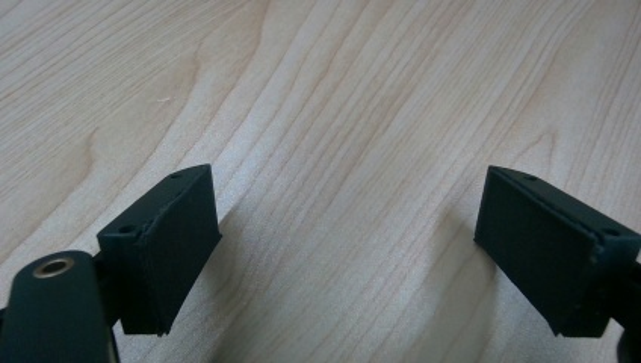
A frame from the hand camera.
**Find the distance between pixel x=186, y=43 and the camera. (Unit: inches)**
approximately 5.4 inches

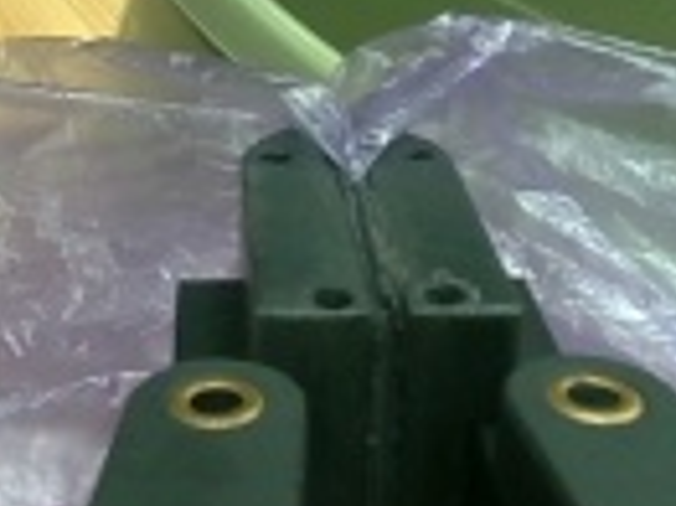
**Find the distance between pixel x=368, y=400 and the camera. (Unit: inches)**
approximately 3.2 inches

